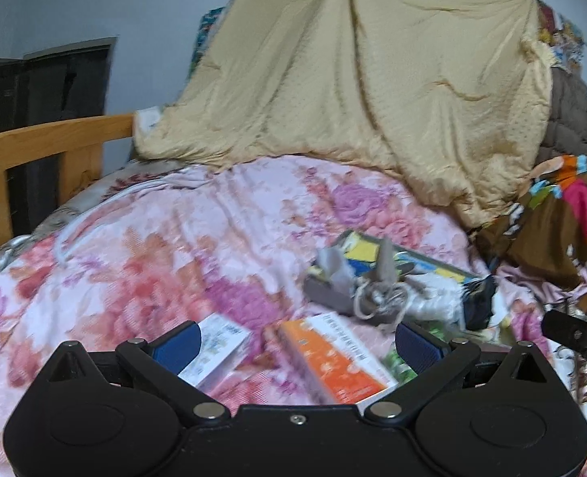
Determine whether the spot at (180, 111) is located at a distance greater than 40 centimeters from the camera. yes
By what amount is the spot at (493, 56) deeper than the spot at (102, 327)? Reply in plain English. 56.8 centimeters.
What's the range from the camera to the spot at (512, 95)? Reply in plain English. About 65.7 centimeters.
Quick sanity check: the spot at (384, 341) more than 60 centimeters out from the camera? no
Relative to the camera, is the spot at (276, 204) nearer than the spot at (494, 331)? no
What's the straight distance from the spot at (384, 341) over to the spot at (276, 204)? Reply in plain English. Looks like 38.9 centimeters.
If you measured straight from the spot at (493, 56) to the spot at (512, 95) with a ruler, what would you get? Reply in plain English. ~31.4 centimeters
